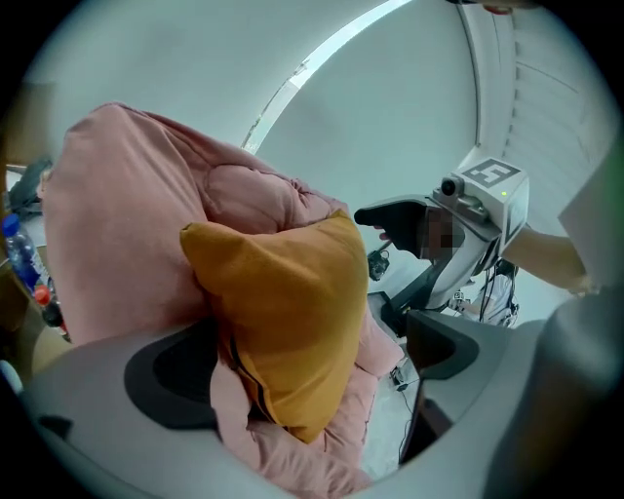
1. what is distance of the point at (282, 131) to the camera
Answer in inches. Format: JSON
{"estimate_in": 17.2}
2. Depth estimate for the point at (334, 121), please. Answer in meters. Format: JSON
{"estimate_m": 0.487}
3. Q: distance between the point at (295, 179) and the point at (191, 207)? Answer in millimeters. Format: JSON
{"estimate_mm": 232}
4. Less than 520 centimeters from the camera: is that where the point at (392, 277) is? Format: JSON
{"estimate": true}
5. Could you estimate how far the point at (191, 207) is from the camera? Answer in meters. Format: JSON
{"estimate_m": 0.097}
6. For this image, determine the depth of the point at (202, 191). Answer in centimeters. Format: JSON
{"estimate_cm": 11.8}
